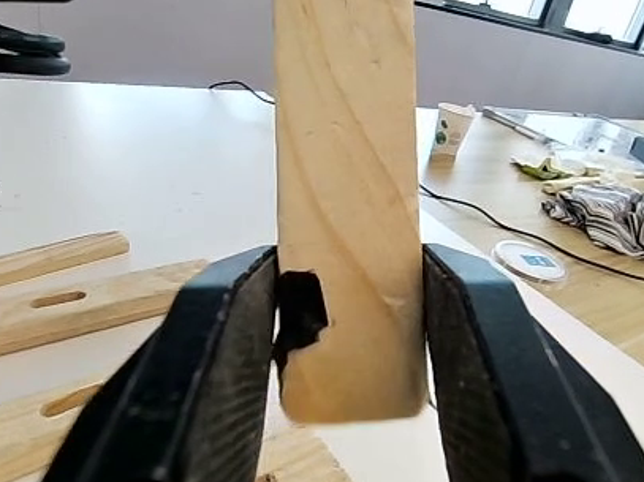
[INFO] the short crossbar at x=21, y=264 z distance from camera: 38.5 centimetres.
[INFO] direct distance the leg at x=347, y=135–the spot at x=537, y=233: 64.5 centimetres.
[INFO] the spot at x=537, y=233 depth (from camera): 66.6 centimetres.
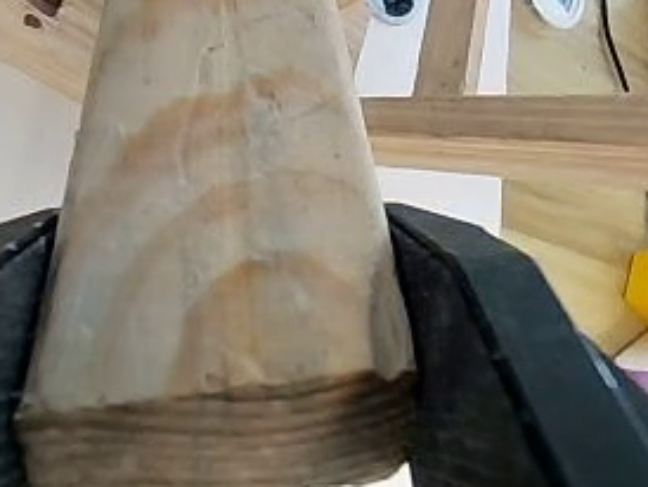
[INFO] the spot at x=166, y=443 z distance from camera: 7.4 centimetres.
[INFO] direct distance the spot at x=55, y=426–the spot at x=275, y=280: 2.8 centimetres.
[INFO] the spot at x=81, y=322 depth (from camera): 7.6 centimetres.
